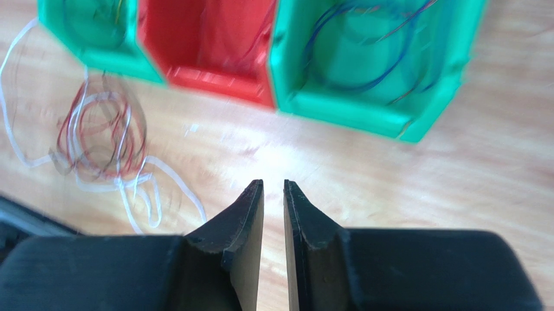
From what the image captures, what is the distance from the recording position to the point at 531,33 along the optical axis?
0.21 m

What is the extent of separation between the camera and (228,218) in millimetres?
91

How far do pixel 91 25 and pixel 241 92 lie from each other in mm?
204

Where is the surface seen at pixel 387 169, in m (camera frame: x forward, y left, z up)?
(0.263, -0.108, -0.015)

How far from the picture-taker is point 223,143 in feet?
1.04

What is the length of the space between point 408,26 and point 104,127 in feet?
1.23

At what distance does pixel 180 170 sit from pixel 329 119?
202 mm

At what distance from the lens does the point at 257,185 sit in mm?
133

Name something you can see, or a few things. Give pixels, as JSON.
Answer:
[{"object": "cables", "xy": [98, 136]}]

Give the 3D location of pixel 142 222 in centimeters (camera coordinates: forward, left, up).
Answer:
(38.4, 18.1, -9.4)

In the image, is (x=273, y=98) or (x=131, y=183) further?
(x=131, y=183)

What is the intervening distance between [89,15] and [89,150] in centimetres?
18.0

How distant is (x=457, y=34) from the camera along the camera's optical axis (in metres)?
0.16

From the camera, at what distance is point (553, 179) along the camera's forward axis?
22.2cm

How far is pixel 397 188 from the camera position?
263 mm

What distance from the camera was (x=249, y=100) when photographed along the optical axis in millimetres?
254

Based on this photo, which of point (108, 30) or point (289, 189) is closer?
point (289, 189)

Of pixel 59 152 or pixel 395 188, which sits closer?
pixel 395 188
